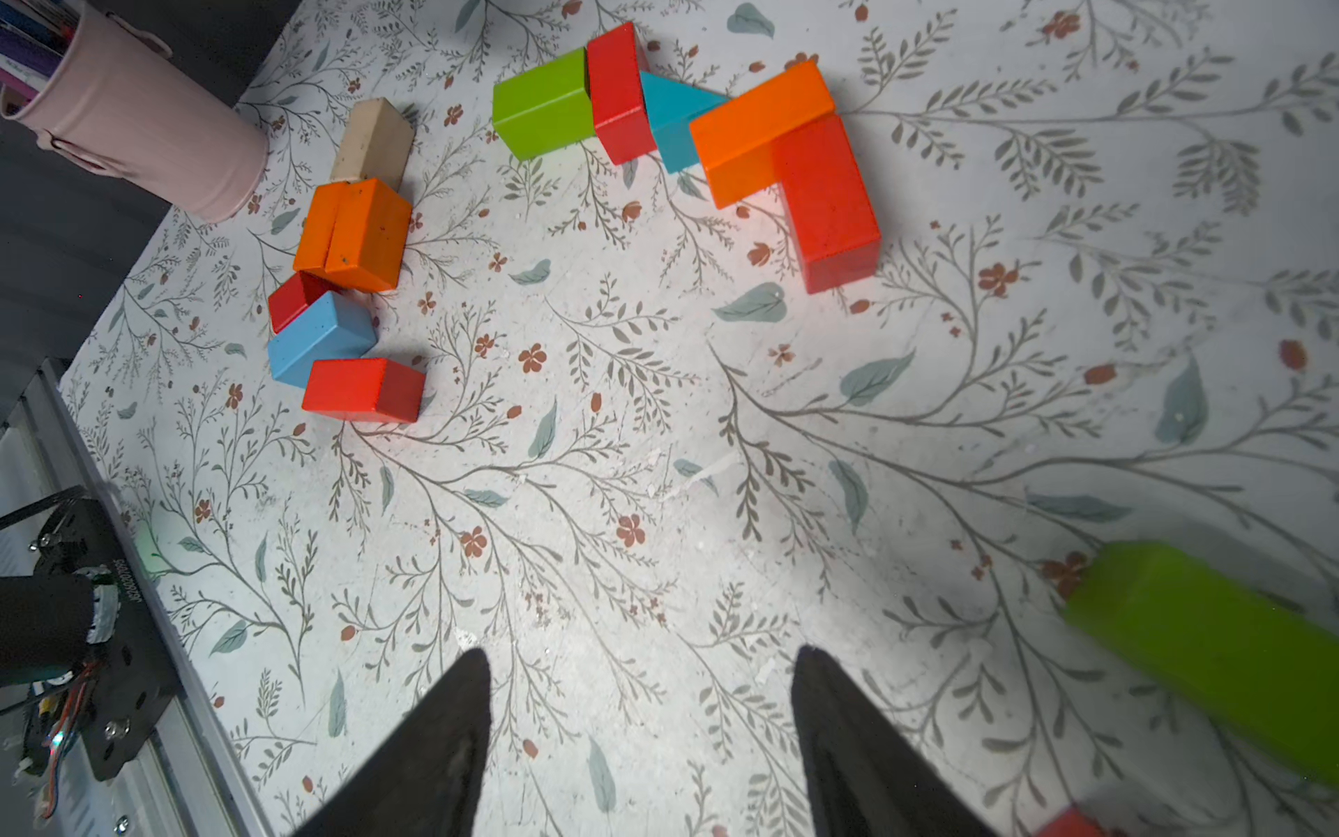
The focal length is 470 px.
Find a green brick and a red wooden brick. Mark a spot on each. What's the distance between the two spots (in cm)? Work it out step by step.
Green brick: pixel (541, 102), depth: about 26.1 cm
Red wooden brick: pixel (369, 388), depth: about 25.6 cm
Difference across the image: about 17.5 cm
Depth difference = 26.1 - 25.6 = 0.5 cm
Straight-line distance = sqrt(difference across the image^2 + depth difference^2) = sqrt(17.5^2 + 0.5^2) = 17.5 cm
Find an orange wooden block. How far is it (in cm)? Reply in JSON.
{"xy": [736, 132], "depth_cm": 21.3}
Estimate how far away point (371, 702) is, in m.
0.243
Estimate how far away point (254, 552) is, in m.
0.298
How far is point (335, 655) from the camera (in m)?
0.258
